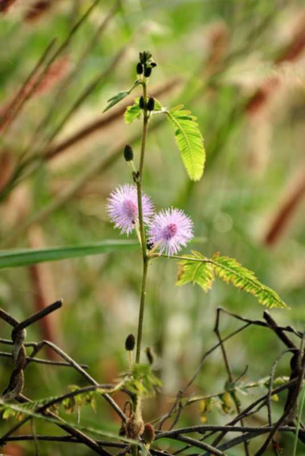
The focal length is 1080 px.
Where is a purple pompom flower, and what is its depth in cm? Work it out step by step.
Pixel: (127, 207)
Endpoints: (120, 185), (134, 227)
Size in pixels = sqrt((134 - 120)^2 + (227 - 185)^2) = 44 px
Physical size ≈ 1.9 cm
Depth = focal length * physical size / size in pixels = 1080 * 1.9 / 44 = 46.6 cm
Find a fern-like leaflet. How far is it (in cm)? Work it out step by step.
Pixel: (226, 273)
Endpoints: (179, 261), (286, 305)
Size in pixels = sqrt((286 - 179)^2 + (305 - 261)^2) = 116 px
Physical size ≈ 5.0 cm
Depth = focal length * physical size / size in pixels = 1080 * 5.0 / 116 = 46.6 cm
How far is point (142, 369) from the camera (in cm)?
42.8
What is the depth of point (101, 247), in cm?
58.9
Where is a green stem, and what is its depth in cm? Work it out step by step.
Pixel: (142, 228)
Endpoints: (137, 362), (144, 82)
Size in pixels = sqrt((144 - 137)^2 + (362 - 82)^2) = 280 px
Physical size ≈ 11.6 cm
Depth = focal length * physical size / size in pixels = 1080 * 11.6 / 280 = 44.7 cm
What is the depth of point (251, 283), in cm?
46.6
